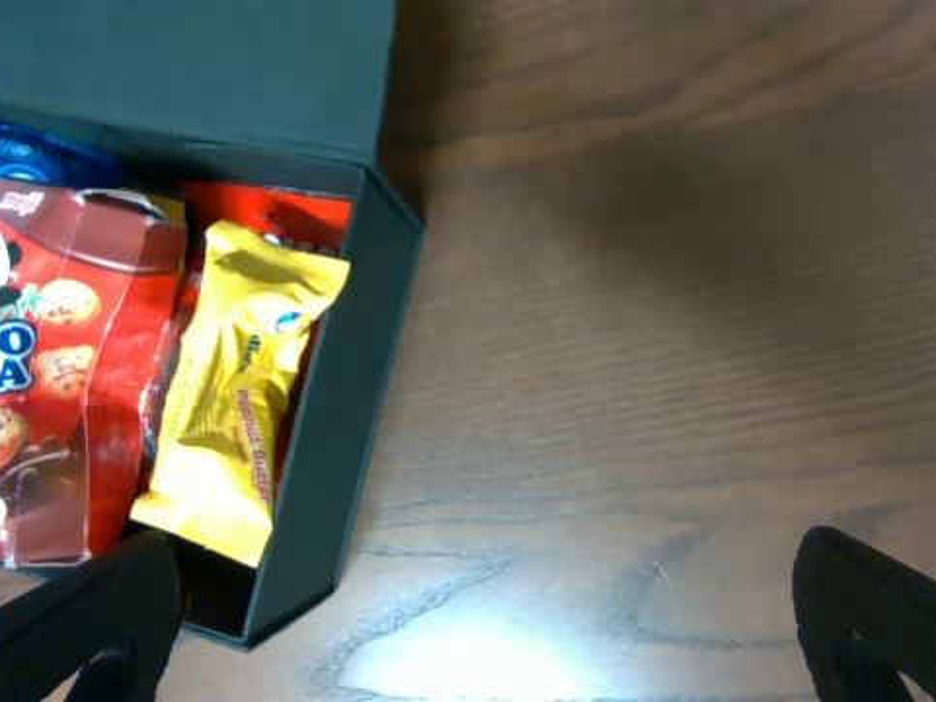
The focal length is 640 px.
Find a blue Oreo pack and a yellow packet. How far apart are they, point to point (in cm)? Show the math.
Blue Oreo pack: at (34, 156), depth ≈ 26.1 cm
Yellow packet: at (272, 285), depth ≈ 23.1 cm
Offset in the image plane ≈ 12.3 cm
Depth offset = 26.1 − 23.1 = 3.0 cm
Distance = √(offset in the image plane² + depth offset²) = √(12.3² + 3.0²) = 12.7 cm
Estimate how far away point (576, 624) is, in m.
0.279
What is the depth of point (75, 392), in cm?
23.9
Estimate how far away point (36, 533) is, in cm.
22.9
